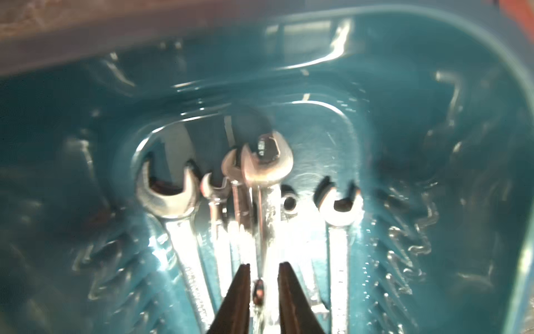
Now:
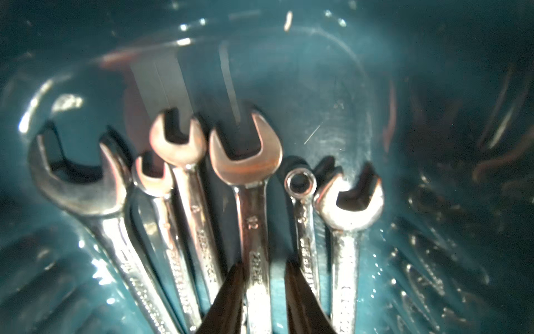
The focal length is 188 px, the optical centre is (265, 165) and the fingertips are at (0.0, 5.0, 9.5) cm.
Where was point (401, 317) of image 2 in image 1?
[388, 294]
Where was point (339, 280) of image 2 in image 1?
[335, 265]
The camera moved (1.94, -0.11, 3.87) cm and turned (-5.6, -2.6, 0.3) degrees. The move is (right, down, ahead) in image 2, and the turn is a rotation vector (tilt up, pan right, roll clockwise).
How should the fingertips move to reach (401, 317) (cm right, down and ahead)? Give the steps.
In image 1: (388, 294)
Lens distortion: small
Without the rotation = (388, 294) rotated by (5.6, 2.6, -0.3) degrees = (393, 271)
Disparity in y = 271 - 317 = -46 px
Pixels from centre = 271 - 165 = 106 px
Depth = (focal length * move down - pixels from centre * move ahead) / disparity = (188 * (-0.11) - 106 * 3.87) / (-46) = (-20.68 - 410.22) / (-46) = -430.9 / (-46) = 9.4 cm
Right of the camera: about 6.8 cm
Down from the camera: about 7.1 cm
Offset = (right, down, depth) - fingertips = (6.8, 7.1, 9.4) - (0.0, 5.0, 9.5) = (6.8, 2.1, -0.1) cm
Would the fingertips close on that exact spot? no
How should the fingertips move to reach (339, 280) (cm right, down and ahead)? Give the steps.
In image 1: (335, 265)
Lens distortion: small
Without the rotation = (335, 265) rotated by (5.6, 2.6, -0.3) degrees = (342, 244)
Disparity in y = 244 - 280 = -36 px
Pixels from centre = 244 - 165 = 79 px
Depth = (focal length * move down - pixels from centre * move ahead) / disparity = (188 * (-0.11) - 79 * 3.87) / (-36) = (-20.68 - 305.73) / (-36) = -326.41 / (-36) = 9.1 cm
Right of the camera: about 3.6 cm
Down from the camera: about 5.2 cm
Offset = (right, down, depth) - fingertips = (3.6, 5.2, 9.1) - (0.0, 5.0, 9.5) = (3.6, 0.2, -0.4) cm
Would the fingertips close on that exact spot? maybe
